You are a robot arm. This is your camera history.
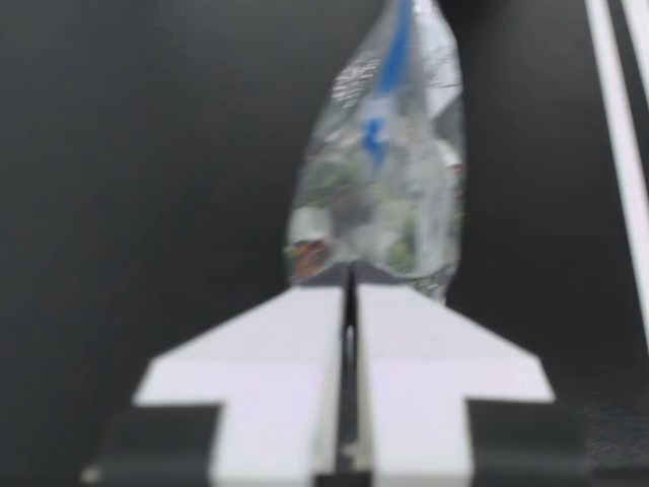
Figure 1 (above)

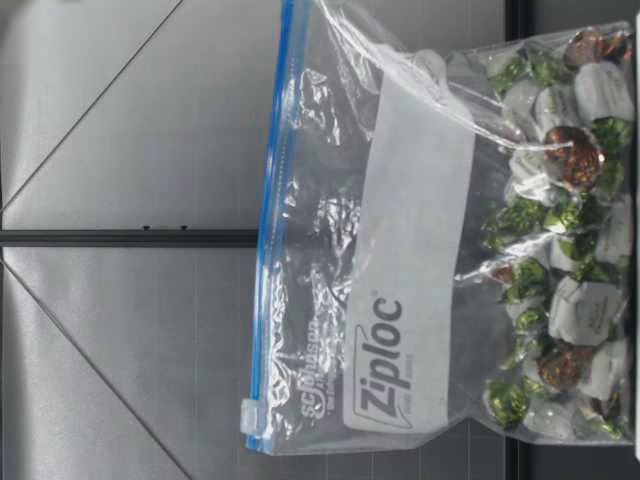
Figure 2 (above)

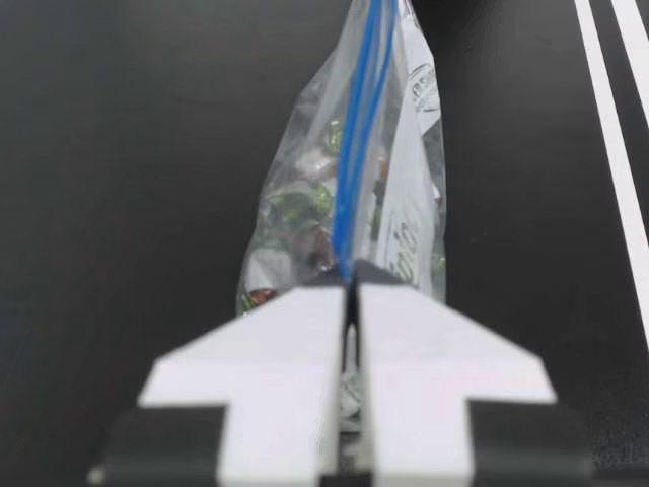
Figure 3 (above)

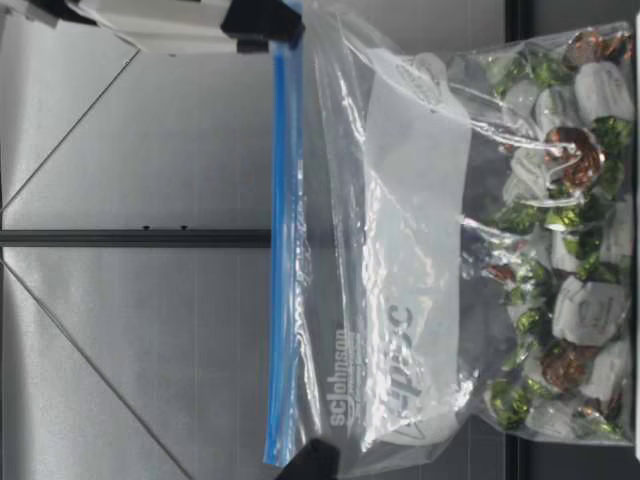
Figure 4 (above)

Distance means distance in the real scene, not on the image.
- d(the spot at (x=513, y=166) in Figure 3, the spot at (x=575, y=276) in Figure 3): 0.074 m.
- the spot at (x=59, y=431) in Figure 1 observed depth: 0.273 m.
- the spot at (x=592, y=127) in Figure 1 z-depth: 0.403 m.
